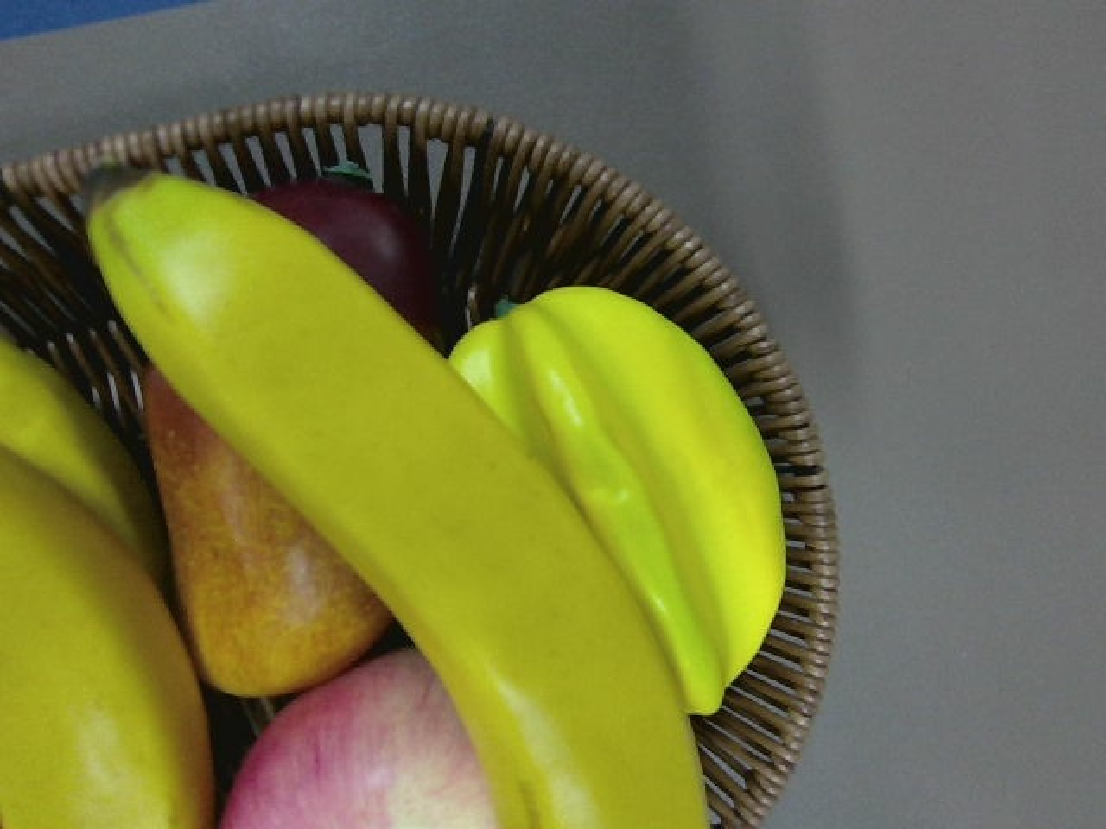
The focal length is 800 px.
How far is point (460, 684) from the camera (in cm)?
13.8
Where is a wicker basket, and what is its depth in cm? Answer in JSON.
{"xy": [517, 189], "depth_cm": 18.7}
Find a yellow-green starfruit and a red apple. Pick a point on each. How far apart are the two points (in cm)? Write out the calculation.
Yellow-green starfruit: at (640, 451), depth ≈ 16.3 cm
Red apple: at (374, 753), depth ≈ 16.4 cm
Offset across the image ≈ 8.3 cm
Depth offset = 16.4 − 16.3 = 0.1 cm
Distance = √(offset across the image² + depth offset²) = √(8.3² + 0.1²) = 8.3 cm
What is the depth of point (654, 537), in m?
0.156
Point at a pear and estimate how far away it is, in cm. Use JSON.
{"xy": [241, 569], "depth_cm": 16.6}
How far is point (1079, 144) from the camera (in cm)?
23.0
